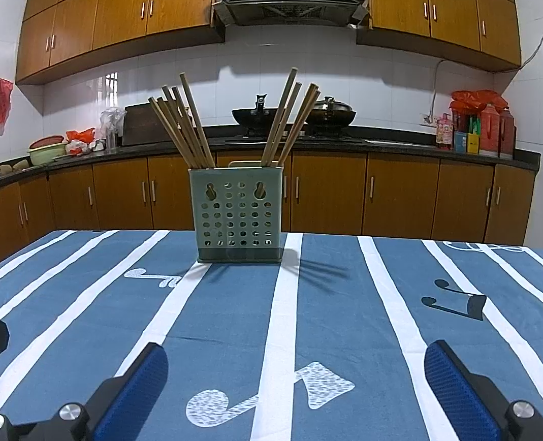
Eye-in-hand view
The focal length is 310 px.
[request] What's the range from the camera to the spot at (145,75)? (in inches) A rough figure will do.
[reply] 78
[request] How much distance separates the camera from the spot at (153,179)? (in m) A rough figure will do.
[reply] 1.61
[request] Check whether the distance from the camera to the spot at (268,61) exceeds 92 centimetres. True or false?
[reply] True
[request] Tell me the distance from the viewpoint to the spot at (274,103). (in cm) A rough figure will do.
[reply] 202
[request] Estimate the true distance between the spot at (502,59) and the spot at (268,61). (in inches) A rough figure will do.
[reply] 63
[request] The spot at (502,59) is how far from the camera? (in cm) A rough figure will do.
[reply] 146
